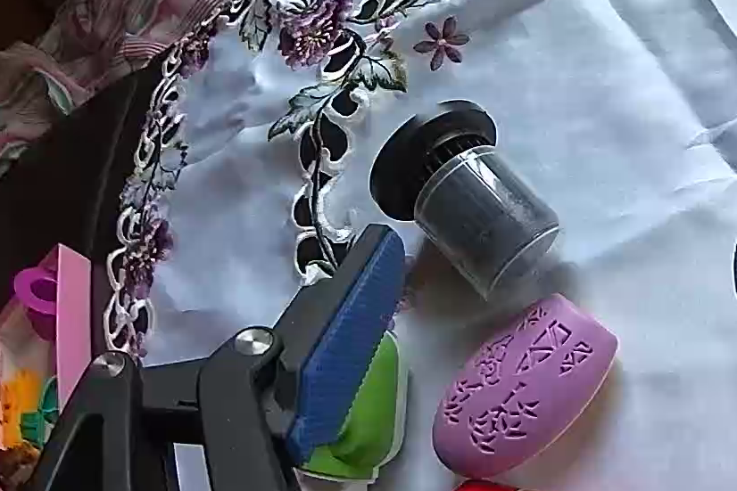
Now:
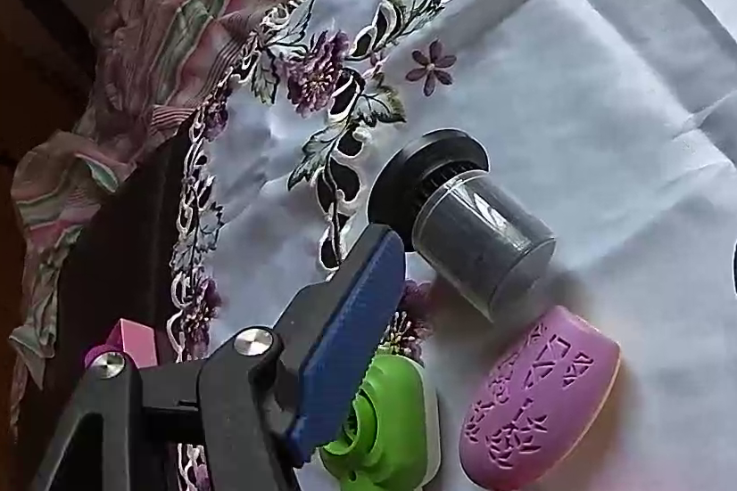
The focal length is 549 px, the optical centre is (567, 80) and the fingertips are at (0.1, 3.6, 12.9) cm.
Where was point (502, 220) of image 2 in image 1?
[514, 200]
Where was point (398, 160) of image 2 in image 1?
[412, 125]
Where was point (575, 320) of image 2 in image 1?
[575, 309]
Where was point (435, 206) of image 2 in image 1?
[447, 176]
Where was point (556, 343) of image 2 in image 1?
[556, 329]
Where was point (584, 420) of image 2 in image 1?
[574, 410]
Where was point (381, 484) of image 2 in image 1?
[342, 458]
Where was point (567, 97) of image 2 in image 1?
[582, 94]
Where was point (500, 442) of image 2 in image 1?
[484, 425]
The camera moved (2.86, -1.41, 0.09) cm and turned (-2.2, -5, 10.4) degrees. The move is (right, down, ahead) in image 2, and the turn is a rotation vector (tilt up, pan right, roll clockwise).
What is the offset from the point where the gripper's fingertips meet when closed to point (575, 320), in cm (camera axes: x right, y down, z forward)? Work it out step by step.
Same point in image 1: (575, 309)
Lens distortion: noticeable, but triangulation still works here
With the camera's turn undone = (575, 309) rotated by (2.2, 5, -10.4) degrees = (662, 277)
Shift in x = 662 - 575 = 87 px
Pixels from centre = 662 - 567 = 95 px
Depth = (focal length × move right - pixels from centre × move ahead) / shift = (549 × 2.86 - 95 × 0.09) / 87 = (1570.14 - 8.55) / 87 = 1561.59 / 87 = 17.9 cm
Right of the camera ≈ 0.3 cm
Down from the camera ≈ 8.4 cm
Offset = (right, down, depth) - fingertips = (0.3, 8.4, 17.9) - (0.1, 3.6, 12.9) = (0.2, 4.8, 5.0) cm
Would closing now pinch that exact spot? no
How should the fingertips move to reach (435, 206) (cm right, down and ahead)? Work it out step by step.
Same point in image 1: (447, 176)
Lens distortion: small
With the camera's turn undone = (447, 176) rotated by (2.2, 5, -10.4) degrees = (514, 169)
Shift in x = 514 - 435 = 79 px
Pixels from centre = 514 - 567 = -53 px
Depth = (focal length × move right - pixels from centre × move ahead) / shift = (549 × 2.86 - (-53) × 0.09) / 79 = (1570.14 - (-4.77)) / 79 = 1574.91 / 79 = 19.9 cm
Right of the camera ≈ -5.0 cm
Down from the camera ≈ 4.7 cm
Offset = (right, down, depth) - fingertips = (-5.0, 4.7, 19.9) - (0.1, 3.6, 12.9) = (-5.1, 1.1, 7.0) cm
Would closing now pinch that exact spot? no
